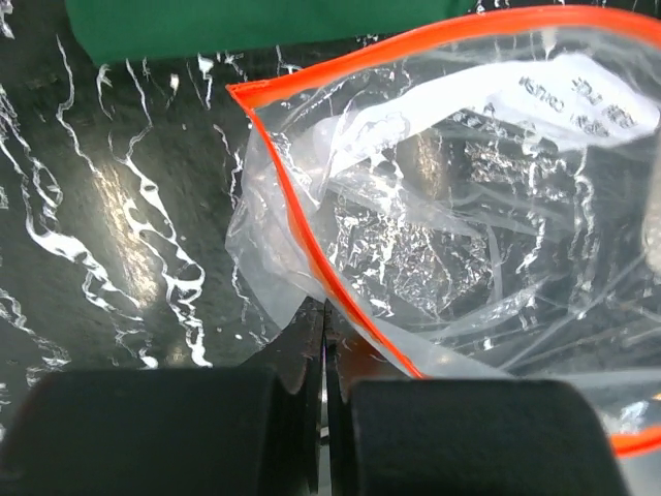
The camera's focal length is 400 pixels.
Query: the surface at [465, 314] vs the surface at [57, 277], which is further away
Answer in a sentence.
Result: Of the surface at [465, 314] and the surface at [57, 277], the one sitting further away is the surface at [465, 314].
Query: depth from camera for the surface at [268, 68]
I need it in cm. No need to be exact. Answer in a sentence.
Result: Relative to the camera, the surface at [268, 68] sits at a depth of 25 cm.
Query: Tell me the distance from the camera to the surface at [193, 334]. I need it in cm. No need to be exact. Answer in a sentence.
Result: The depth at the surface at [193, 334] is 29 cm.
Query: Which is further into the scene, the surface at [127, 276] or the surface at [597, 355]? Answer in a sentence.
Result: Of the surface at [127, 276] and the surface at [597, 355], the one farther from the camera is the surface at [597, 355].
